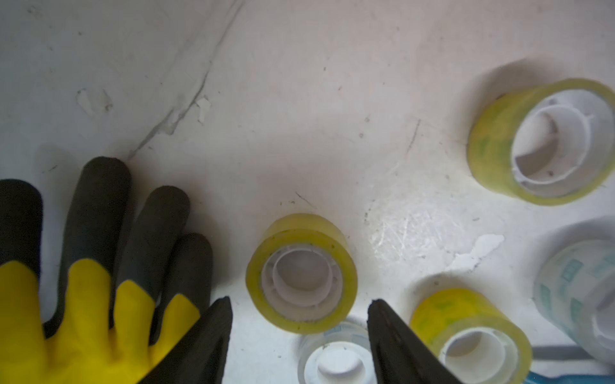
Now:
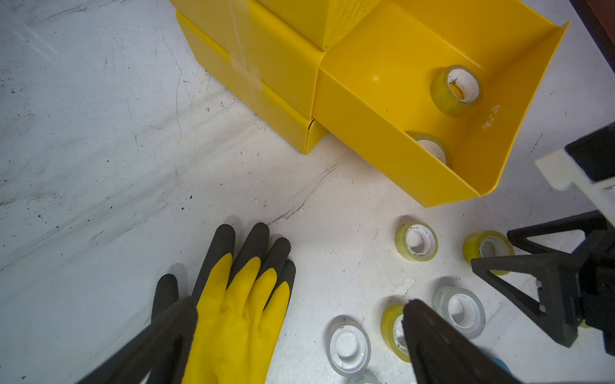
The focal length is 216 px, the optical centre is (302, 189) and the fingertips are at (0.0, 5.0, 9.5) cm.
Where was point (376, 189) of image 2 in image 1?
out of view
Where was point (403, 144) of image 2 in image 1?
out of view
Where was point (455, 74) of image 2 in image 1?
out of view
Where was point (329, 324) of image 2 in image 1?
[302, 334]
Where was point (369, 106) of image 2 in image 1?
out of view
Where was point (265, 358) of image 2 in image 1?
out of view
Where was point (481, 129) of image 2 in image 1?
out of view
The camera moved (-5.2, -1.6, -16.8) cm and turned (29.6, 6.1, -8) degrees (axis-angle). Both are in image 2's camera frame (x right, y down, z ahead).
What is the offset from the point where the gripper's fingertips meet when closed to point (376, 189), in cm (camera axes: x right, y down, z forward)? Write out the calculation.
Same point in image 1: out of view, so can't triangulate
Depth by eye: about 28.0 cm
Right of the camera = (x - centre x) * depth / focal length = (376 - 302) * 28.0 / 216 = 9.6 cm
Down from the camera = (y - centre y) * depth / focal length = (189 - 189) * 28.0 / 216 = 0.0 cm
Offset = (right, down, depth) - fingertips = (9.6, 0.0, 28.0) - (0.0, 5.0, 9.5) = (9.6, -5.0, 18.5) cm
Is that point where the fingertips would close? no
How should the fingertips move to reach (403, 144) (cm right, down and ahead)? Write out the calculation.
Same point in image 1: out of view, so can't triangulate
Depth by eye: about 15.6 cm
Right of the camera: about 7.3 cm
Down from the camera: about -3.0 cm
Offset = (right, down, depth) - fingertips = (7.3, -3.0, 15.6) - (0.0, 5.0, 9.5) = (7.3, -8.0, 6.1) cm
Is that point where the fingertips would close? no
